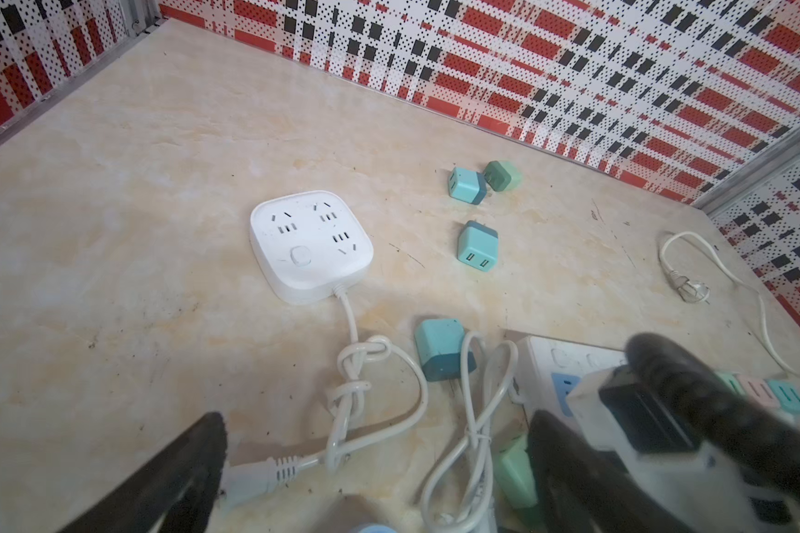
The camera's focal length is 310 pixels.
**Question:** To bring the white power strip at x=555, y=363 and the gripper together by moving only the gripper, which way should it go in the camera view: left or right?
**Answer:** right

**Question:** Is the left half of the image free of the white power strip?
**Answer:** yes

